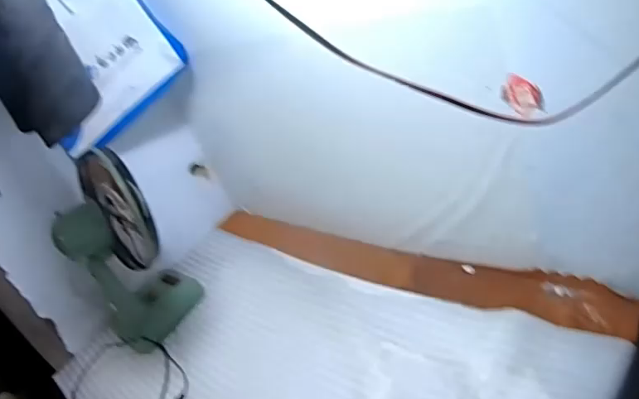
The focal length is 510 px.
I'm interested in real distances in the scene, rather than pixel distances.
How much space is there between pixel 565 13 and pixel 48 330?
143.2cm

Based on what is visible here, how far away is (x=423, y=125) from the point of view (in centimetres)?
89.9

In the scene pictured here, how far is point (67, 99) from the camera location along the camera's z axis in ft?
2.208

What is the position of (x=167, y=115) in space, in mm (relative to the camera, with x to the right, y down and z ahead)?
(-428, -236, 1383)

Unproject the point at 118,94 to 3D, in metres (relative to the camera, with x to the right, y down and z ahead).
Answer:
(-0.521, -0.269, 1.232)

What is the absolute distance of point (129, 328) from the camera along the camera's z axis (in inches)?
49.69

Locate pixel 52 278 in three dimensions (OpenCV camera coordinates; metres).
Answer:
(-0.703, 0.215, 1.212)

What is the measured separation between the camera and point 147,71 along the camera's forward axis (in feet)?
3.912

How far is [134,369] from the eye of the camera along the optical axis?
3.808 feet

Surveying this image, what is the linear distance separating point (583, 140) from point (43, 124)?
822mm

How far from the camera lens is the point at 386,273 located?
1240 mm

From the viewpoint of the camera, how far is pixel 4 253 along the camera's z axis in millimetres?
1157

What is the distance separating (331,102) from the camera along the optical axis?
105.5 cm

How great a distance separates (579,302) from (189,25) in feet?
3.562

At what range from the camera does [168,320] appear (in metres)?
1.256
